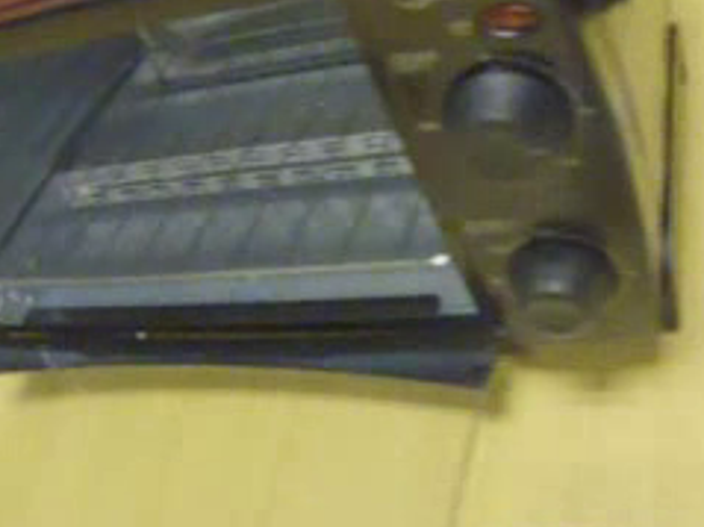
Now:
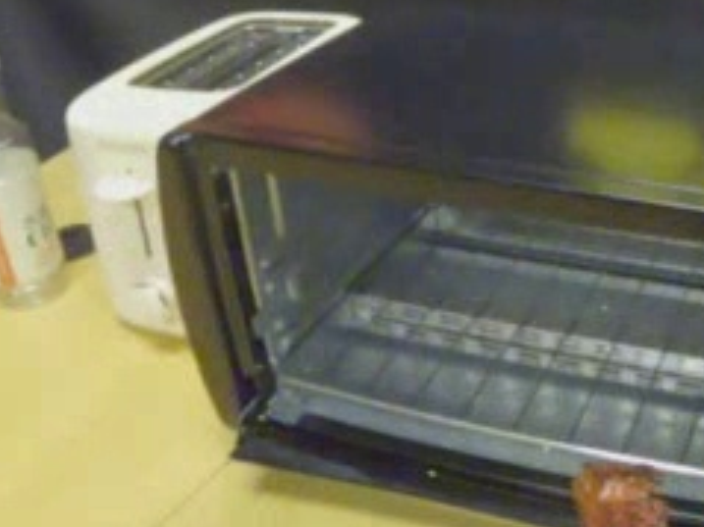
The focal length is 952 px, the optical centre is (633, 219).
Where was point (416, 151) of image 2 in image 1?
out of view
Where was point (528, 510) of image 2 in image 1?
[238, 351]
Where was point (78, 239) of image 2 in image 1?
out of view
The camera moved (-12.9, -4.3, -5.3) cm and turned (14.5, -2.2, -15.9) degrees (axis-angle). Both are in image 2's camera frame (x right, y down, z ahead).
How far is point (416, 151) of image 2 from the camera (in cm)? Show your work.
In image 1: out of view, so can't triangulate
Estimated depth ≈ 35.0 cm
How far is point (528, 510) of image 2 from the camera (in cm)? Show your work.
In image 1: (238, 351)
Lens distortion: too large to triangulate
Estimated depth ≈ 40.0 cm
